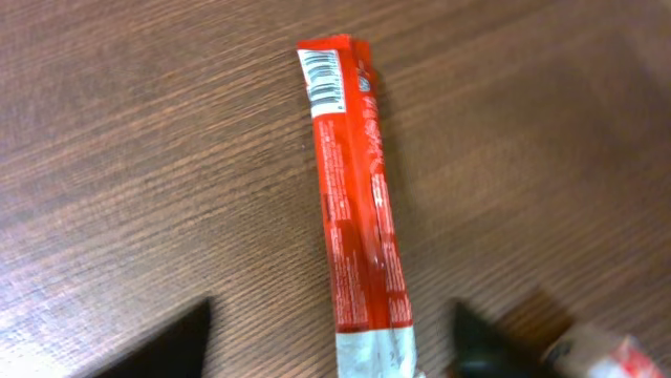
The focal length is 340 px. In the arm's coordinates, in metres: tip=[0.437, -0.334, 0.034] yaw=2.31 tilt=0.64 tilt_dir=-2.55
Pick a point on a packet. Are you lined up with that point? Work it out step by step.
Packet: at (369, 293)
Going straight down, the gripper lands at: (319, 295)
Offset right in the picture ~ 0.016 m
Offset up in the picture ~ 0.003 m
Picture right, in the arm's axes = (cos(yaw), sin(yaw)) = (cos(2.31), sin(2.31)) = (-0.674, 0.739)
Picture up, in the arm's axes = (-sin(yaw), cos(yaw)) = (-0.739, -0.674)
Move = offset right * picture right + offset up * picture up = 0.016 * (-0.674, 0.739) + 0.003 * (-0.739, -0.674) = (-0.013, 0.010) m
Target = tip + move = (0.437, -0.334) + (-0.013, 0.010) = (0.424, -0.324) m
Distance to move = sqrt((-0.013)**2 + 0.010**2) = 0.016 m
Lined up (within 0.02 m)? 0.016 < 0.02, so yes
